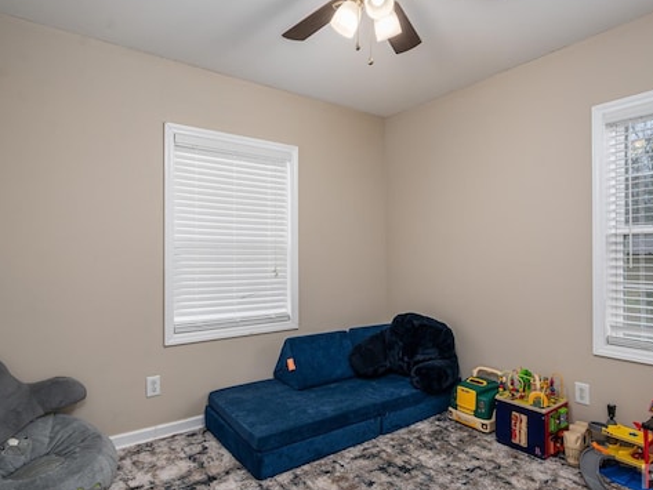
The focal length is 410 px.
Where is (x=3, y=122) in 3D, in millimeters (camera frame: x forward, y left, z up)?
(2452, 1848, 704)

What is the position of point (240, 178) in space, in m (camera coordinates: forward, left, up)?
(3.30, 0.67, 0.52)

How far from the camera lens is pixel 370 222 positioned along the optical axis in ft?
13.3

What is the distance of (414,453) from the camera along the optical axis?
2.56 m

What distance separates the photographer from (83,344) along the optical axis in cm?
265

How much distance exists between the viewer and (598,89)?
256cm

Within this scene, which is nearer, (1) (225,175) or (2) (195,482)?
(2) (195,482)

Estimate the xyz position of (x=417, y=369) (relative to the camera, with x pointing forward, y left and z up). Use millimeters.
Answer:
(3153, -710, -963)

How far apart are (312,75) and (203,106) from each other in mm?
853

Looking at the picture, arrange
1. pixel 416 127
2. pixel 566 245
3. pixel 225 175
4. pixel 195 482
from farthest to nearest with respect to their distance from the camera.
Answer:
pixel 416 127 → pixel 225 175 → pixel 566 245 → pixel 195 482

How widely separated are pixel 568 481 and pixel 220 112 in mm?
3293

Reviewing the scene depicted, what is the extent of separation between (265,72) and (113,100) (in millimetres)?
1065

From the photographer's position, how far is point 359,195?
3.98 metres

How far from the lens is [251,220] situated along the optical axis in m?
3.36

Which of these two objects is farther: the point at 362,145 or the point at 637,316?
the point at 362,145

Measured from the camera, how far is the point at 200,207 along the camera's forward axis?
3.12 m

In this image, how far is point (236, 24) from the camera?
2.50m

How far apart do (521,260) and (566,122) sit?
39.0 inches

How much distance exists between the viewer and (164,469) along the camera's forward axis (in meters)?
2.43

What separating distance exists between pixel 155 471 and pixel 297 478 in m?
0.84

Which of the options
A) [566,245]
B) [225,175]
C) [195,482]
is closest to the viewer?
[195,482]

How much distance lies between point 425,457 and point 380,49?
2656 mm

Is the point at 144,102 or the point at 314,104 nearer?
the point at 144,102
